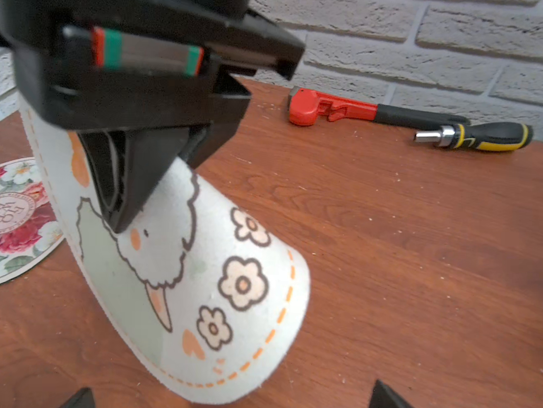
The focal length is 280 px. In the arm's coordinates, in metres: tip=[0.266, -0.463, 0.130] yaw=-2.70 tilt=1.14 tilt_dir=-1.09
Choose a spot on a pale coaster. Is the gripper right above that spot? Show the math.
Pale coaster: at (230, 290)
Where the gripper would land: (239, 403)
Error right in the picture ≈ -0.001 m
Error up in the picture ≈ 0.027 m
Picture right, in the arm's axes = (cos(yaw), sin(yaw)) = (cos(-2.70), sin(-2.70)) = (-0.904, -0.427)
Picture up, in the arm's axes = (-sin(yaw), cos(yaw)) = (0.427, -0.904)
Move = error right * picture right + error up * picture up = -0.001 * (-0.904, -0.427) + 0.027 * (0.427, -0.904) = (0.012, -0.024) m
Target = tip + move = (0.266, -0.463) + (0.012, -0.024) = (0.278, -0.487) m
Distance to move = sqrt(0.012^2 + (-0.024)^2) = 0.027 m
Lined up (within 0.02 m)? 0.027 >= 0.02, so no
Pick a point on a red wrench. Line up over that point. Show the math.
Red wrench: at (329, 110)
Where the gripper would land: (239, 403)
Error right in the picture ≈ 0.118 m
Error up in the picture ≈ 0.330 m
Picture right, in the arm's axes = (cos(yaw), sin(yaw)) = (cos(-2.70), sin(-2.70)) = (-0.904, -0.427)
Picture up, in the arm's axes = (-sin(yaw), cos(yaw)) = (0.427, -0.904)
Move = error right * picture right + error up * picture up = 0.118 * (-0.904, -0.427) + 0.330 * (0.427, -0.904) = (0.034, -0.349) m
Target = tip + move = (0.266, -0.463) + (0.034, -0.349) = (0.300, -0.812) m
Distance to move = sqrt(0.034^2 + (-0.349)^2) = 0.351 m
Lined up before moving (within 0.02 m)? 0.351 >= 0.02, so no
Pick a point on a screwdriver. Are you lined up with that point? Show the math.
Screwdriver: at (475, 135)
Where the gripper would land: (239, 403)
Error right in the picture ≈ 0.264 m
Error up in the picture ≈ 0.257 m
Picture right, in the arm's axes = (cos(yaw), sin(yaw)) = (cos(-2.70), sin(-2.70)) = (-0.904, -0.427)
Picture up, in the arm's axes = (-sin(yaw), cos(yaw)) = (0.427, -0.904)
Move = error right * picture right + error up * picture up = 0.264 * (-0.904, -0.427) + 0.257 * (0.427, -0.904) = (-0.129, -0.345) m
Target = tip + move = (0.266, -0.463) + (-0.129, -0.345) = (0.137, -0.808) m
Distance to move = sqrt((-0.129)^2 + (-0.345)^2) = 0.368 m
Lined up (within 0.02 m)? 0.368 >= 0.02, so no
